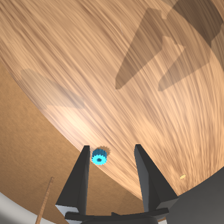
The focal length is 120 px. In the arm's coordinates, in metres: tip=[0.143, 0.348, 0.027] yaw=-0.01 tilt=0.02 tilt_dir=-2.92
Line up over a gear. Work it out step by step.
Gear: pixel (99, 155)
Spot straight below the gripper: (110, 117)
Error right in the image ≈ -0.024 m
Error up in the image ≈ -0.083 m
Image right, in the arm's axes = (cos(yaw), sin(yaw)) = (cos(-0.01), sin(-0.01)) = (1.000, -0.010)
Image up, in the arm's axes = (-sin(yaw), cos(yaw)) = (0.010, 1.000)
Move = error right * image right + error up * image up = -0.024 * (1.000, -0.010) + (-0.083) * (0.010, 1.000) = (-0.025, -0.083) m
Goal = tip + move = (0.143, 0.348) + (-0.025, -0.083) = (0.118, 0.265) m
Length of the move = sqrt((-0.025)^2 + (-0.083)^2) = 0.087 m
Lined up to begin with (within 0.02 m)? 0.087 >= 0.02, so no
